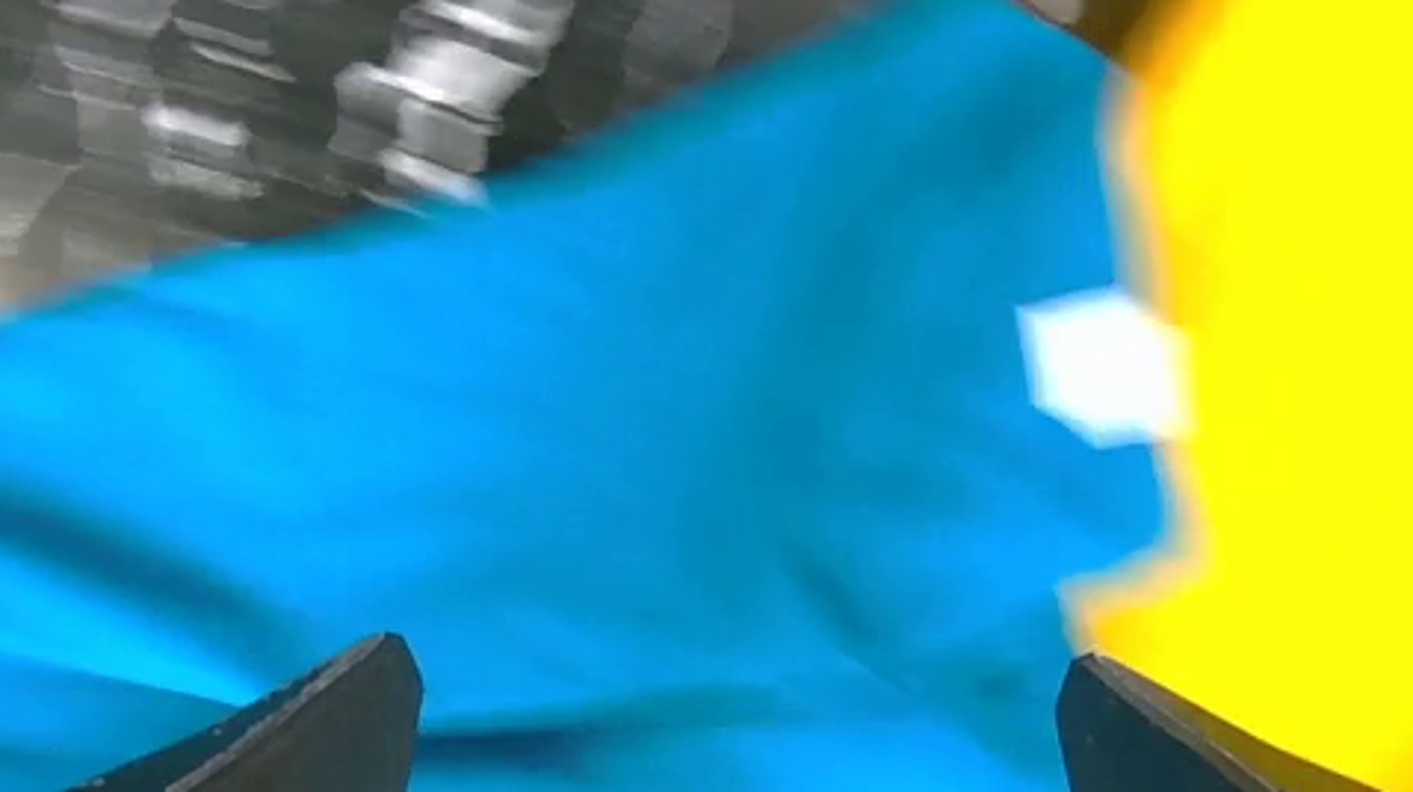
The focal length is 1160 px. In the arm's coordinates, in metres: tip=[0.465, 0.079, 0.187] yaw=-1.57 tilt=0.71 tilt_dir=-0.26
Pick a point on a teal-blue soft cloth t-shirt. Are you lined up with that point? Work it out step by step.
Teal-blue soft cloth t-shirt: pixel (672, 438)
Going straight down, the gripper lands at: (594, 486)
Error right in the picture ≈ 0.021 m
Error up in the picture ≈ 0.013 m
Picture right, in the arm's axes = (cos(yaw), sin(yaw)) = (cos(-1.57), sin(-1.57)) = (0.001, -1.000)
Picture up, in the arm's axes = (-sin(yaw), cos(yaw)) = (1.000, 0.001)
Move = error right × picture right + error up × picture up = 0.021 × (0.001, -1.000) + 0.013 × (1.000, 0.001) = (0.013, -0.021) m
Goal = tip + move = (0.465, 0.079) + (0.013, -0.021) = (0.478, 0.058) m
Distance to move = √(0.013² + (-0.021)²) = 0.025 m
Lined up (within 0.02 m)? 0.025 ≥ 0.02, so no
